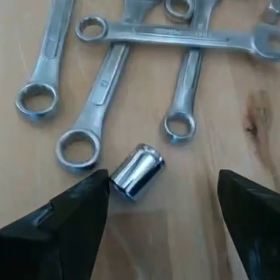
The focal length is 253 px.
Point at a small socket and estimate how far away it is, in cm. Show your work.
Location: (136, 171)
Endpoints: (119, 191), (155, 150)
Size in the image = √((155 - 119)² + (191 - 150)²) = 55 px
Actual size ≈ 2.2 cm
Distance = focal length · actual size / size in the image = 253 · 2.2 / 55 = 10.1 cm
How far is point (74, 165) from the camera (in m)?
0.104
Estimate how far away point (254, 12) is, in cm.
14.7
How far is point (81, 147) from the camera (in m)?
0.111
